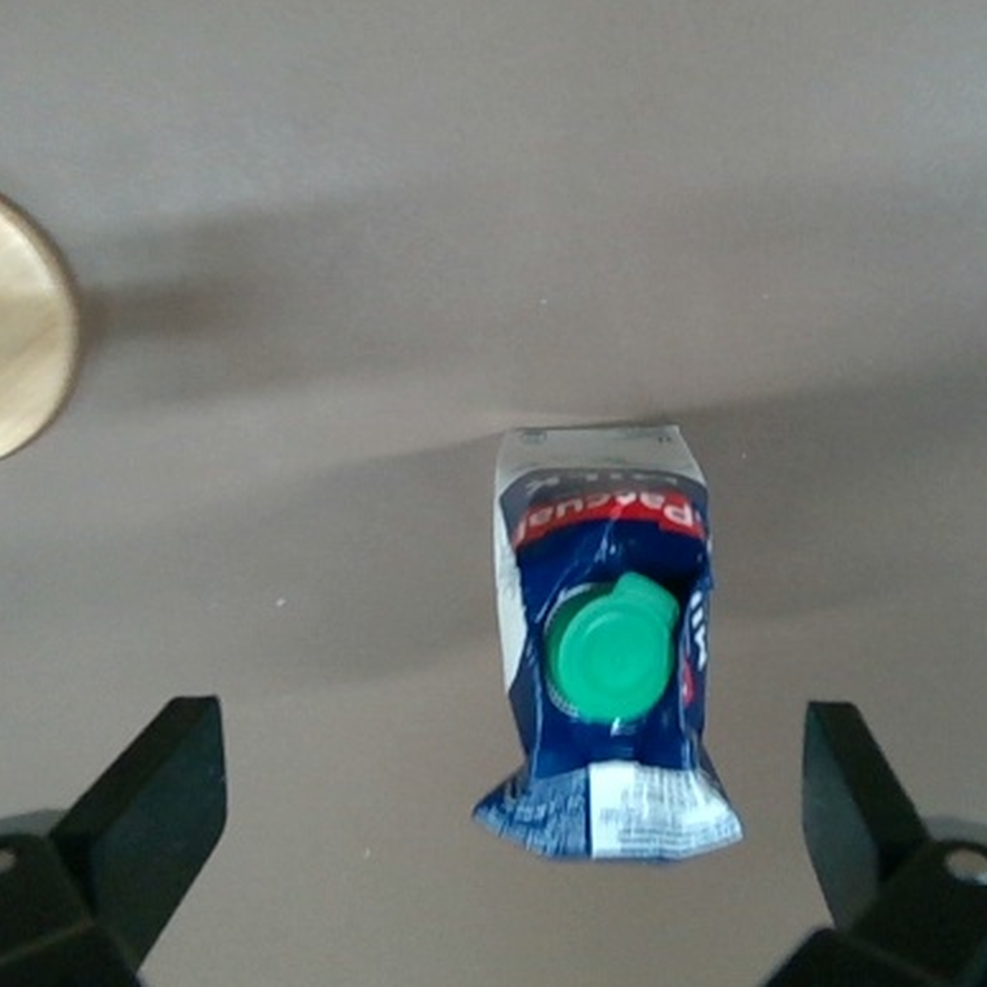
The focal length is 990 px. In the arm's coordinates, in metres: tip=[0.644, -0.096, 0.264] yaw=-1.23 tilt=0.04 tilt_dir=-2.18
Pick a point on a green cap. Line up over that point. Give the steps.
Green cap: at (609, 637)
Spot straight below the gripper: (527, 603)
Offset right in the picture ≈ 0.019 m
Offset up in the picture ≈ -0.006 m
Picture right, in the arm's axes = (cos(yaw), sin(yaw)) = (cos(-1.23), sin(-1.23)) = (0.334, -0.942)
Picture up, in the arm's axes = (-sin(yaw), cos(yaw)) = (0.942, 0.334)
Move = offset right × picture right + offset up × picture up = 0.019 × (0.334, -0.942) + (-0.006) × (0.942, 0.334) = (0.001, -0.020) m
Target = tip + move = (0.644, -0.096) + (0.001, -0.020) = (0.645, -0.116) m
Distance to move = √(0.001² + (-0.020)²) = 0.02002 m
Lined up to begin with (within 0.02 m)? 0.02002 ≥ 0.02, so no
